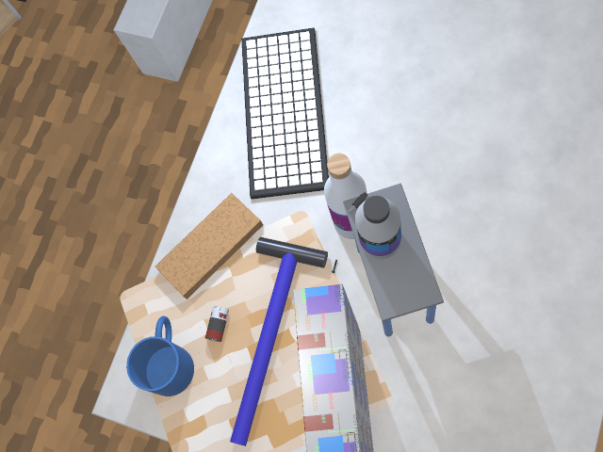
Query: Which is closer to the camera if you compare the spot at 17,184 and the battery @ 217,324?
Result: the battery @ 217,324
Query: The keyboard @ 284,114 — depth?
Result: about 122.8 cm
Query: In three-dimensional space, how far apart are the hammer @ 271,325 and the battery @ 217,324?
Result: about 8.5 cm
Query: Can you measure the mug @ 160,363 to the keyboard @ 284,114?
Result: about 45.3 cm
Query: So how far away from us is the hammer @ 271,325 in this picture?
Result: about 110.5 cm
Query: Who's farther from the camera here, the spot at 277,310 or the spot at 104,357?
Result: the spot at 104,357
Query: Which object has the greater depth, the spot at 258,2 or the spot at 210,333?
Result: the spot at 258,2
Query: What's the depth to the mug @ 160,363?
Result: about 113.3 cm
